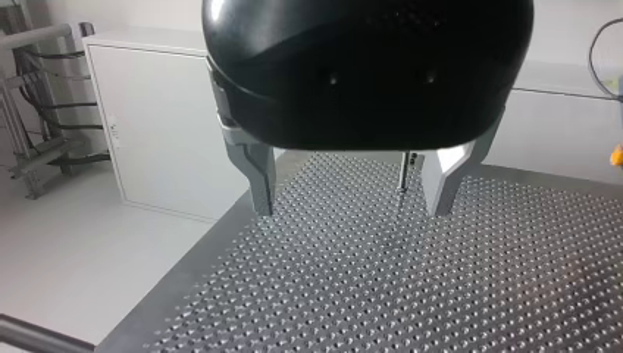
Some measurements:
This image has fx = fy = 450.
Am I right that the surface at column 174, row 103 is closer to the camera than the surface at column 535, row 206, or not?
Answer: no
Am I right that the surface at column 539, row 184 is closer to the camera than the surface at column 532, row 230, or not?
Answer: no
Am I right that the surface at column 77, row 44 is closer to the camera than the surface at column 539, row 74, or not?
Answer: no
Say whether the surface at column 237, row 283 is located less than 9 inches from the camera that shot this.
Answer: no
